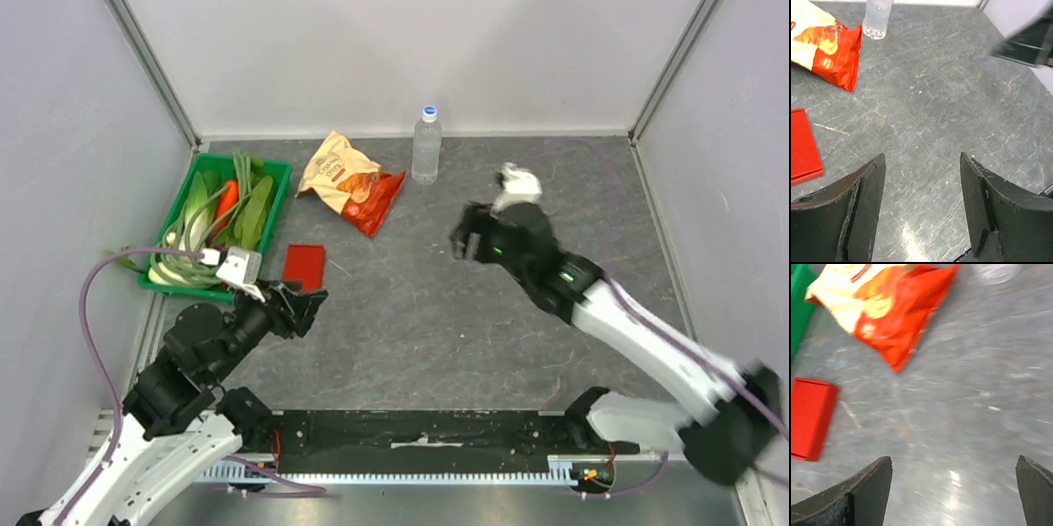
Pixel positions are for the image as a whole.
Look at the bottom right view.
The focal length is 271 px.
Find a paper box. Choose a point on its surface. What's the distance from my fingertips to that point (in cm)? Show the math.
Where the fingertips would meet: at (953, 463), depth ≈ 14.9 cm
Paper box: at (805, 418), depth ≈ 43.3 cm
Ahead = object depth - fingertip depth = 43.3 - 14.9 = 28.4 cm
Right of the fingertips ≈ -24.3 cm
Down from the fingertips ≈ -3.7 cm
Distance = √(ahead² + right² + down²) = √(28.4² + (-24.3)² + (-3.7)²) = 37.6 cm
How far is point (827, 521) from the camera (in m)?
0.077
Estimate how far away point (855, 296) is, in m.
0.415
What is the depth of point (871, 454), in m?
0.412
